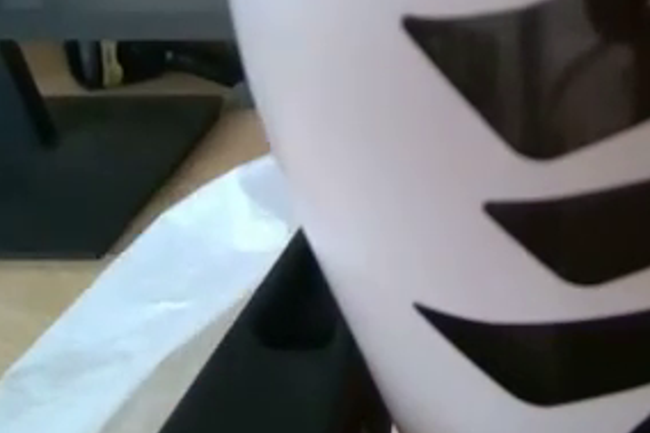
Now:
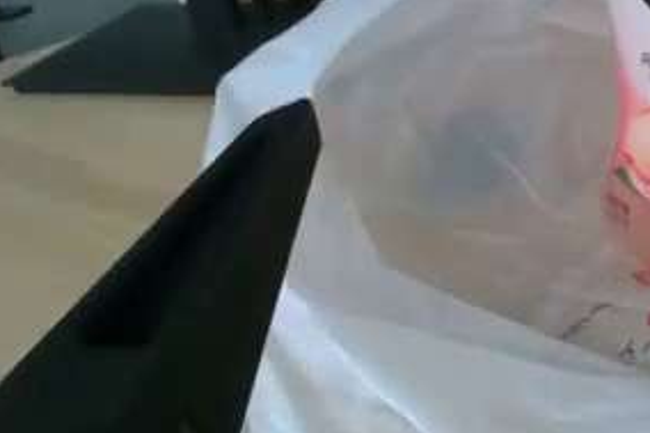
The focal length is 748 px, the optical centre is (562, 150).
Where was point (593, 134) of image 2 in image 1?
hidden
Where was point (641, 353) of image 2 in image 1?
out of view
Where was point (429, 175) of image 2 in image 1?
out of view
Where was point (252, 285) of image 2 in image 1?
on the gripper
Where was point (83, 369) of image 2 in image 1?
on the gripper
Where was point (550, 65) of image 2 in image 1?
hidden
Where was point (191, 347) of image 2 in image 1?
on the gripper
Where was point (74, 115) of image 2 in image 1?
out of view
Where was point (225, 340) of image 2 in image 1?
on the gripper
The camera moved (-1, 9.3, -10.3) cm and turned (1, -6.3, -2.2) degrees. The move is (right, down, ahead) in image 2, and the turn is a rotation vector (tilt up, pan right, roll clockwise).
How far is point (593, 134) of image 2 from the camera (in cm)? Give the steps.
In image 1: hidden, so can't triangulate
Depth by eye ≈ 40.5 cm
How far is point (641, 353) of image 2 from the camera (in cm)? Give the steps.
In image 1: out of view, so can't triangulate
Depth by eye ≈ 28.6 cm
